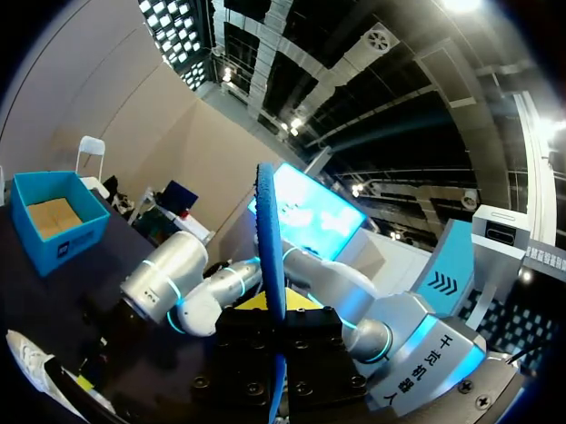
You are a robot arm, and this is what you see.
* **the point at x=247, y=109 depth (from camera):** 7.44 m
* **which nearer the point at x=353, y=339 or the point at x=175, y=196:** the point at x=353, y=339
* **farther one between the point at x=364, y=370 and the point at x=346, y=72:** the point at x=346, y=72
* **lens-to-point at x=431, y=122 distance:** 3.05 m
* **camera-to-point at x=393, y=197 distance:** 7.18 m
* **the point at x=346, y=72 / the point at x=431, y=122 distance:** 2.25 m
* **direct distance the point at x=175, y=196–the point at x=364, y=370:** 1.78 m
